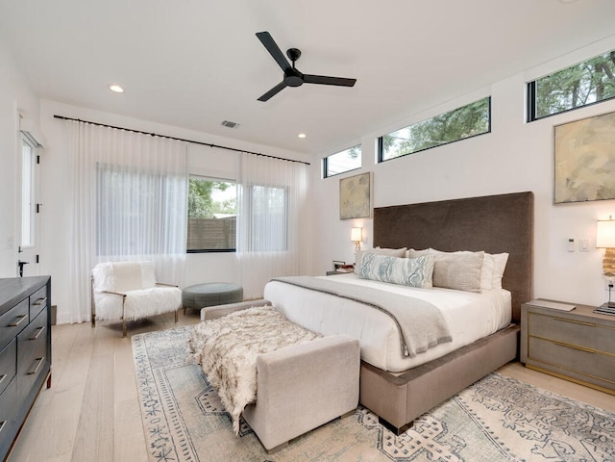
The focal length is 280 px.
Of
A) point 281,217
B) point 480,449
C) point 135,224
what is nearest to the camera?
point 480,449

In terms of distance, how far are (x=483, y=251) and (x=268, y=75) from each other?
3015mm

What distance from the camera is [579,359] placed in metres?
2.32

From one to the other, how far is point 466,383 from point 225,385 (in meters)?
1.78

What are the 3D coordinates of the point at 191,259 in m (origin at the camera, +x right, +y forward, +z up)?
(-1.94, 4.79, -0.48)

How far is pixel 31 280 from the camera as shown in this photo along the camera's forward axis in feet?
6.46

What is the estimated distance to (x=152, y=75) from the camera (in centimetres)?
310

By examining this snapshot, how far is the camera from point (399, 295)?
8.02ft

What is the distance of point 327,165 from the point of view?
233 inches

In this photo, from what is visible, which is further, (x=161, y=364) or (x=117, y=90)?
(x=117, y=90)

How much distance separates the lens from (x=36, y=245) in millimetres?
3521

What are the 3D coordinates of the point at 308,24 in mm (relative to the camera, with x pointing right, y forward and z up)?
(12, 2334, 1689)

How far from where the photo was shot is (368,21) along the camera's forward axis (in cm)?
231

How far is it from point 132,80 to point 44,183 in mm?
1858

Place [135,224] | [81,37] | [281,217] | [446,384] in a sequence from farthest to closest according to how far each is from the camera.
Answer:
[281,217], [135,224], [81,37], [446,384]

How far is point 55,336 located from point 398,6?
4818 mm

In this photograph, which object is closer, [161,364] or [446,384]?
[446,384]

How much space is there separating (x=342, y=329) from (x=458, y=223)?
7.24ft

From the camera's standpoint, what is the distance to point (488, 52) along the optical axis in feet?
8.85

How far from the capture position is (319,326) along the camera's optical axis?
239cm

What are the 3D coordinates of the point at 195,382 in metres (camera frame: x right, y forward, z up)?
(-0.92, 2.35, -1.25)

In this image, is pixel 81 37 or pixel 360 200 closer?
pixel 81 37

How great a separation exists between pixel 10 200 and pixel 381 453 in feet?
11.8
